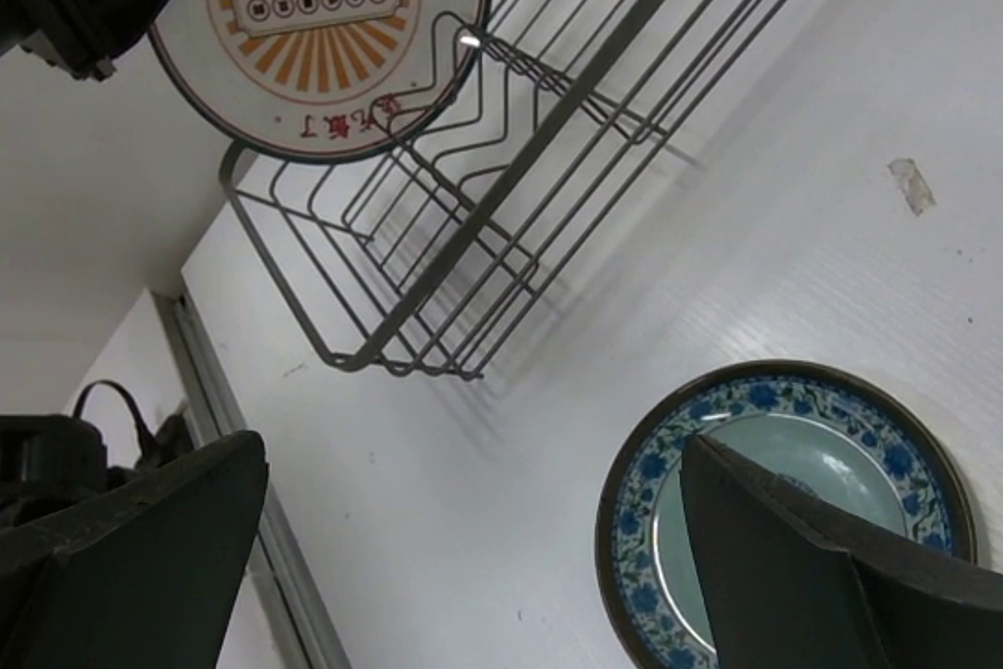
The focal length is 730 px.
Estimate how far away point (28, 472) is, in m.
0.46
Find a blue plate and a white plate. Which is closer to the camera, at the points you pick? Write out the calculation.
Blue plate: at (811, 424), depth ≈ 30.2 cm
White plate: at (303, 37), depth ≈ 35.7 cm
Comparison: 30.2 < 35.7
Closer to the camera: blue plate
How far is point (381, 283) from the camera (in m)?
0.53
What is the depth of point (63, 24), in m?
0.30
